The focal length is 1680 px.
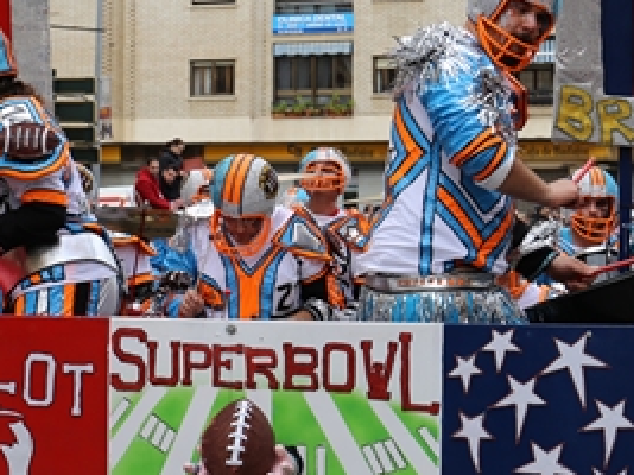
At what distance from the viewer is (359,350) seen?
470cm

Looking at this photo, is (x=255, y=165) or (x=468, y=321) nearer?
(x=468, y=321)

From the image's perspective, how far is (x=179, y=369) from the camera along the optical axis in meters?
4.78

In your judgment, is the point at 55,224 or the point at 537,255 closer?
the point at 55,224

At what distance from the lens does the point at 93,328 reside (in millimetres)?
4810

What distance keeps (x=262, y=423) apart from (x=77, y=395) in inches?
22.1

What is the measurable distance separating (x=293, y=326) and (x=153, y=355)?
16.3 inches

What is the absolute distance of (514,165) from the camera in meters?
5.13

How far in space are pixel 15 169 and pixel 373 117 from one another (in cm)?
3962

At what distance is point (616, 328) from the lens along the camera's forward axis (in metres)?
4.64

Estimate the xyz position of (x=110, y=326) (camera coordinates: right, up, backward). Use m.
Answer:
(-0.59, -0.25, -4.79)

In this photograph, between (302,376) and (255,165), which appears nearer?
(302,376)

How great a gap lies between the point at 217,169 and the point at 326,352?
3.68 m

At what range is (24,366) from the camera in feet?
15.9

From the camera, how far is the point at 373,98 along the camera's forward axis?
44.7 metres

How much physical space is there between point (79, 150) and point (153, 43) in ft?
96.7

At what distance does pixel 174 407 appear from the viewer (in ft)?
15.7

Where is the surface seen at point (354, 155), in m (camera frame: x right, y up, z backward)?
(1.01, 2.19, -44.86)

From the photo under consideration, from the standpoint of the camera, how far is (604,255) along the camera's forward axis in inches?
354

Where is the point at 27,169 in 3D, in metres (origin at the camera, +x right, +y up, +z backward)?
(-0.93, 0.22, -5.42)

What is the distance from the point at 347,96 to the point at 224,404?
40.7 m
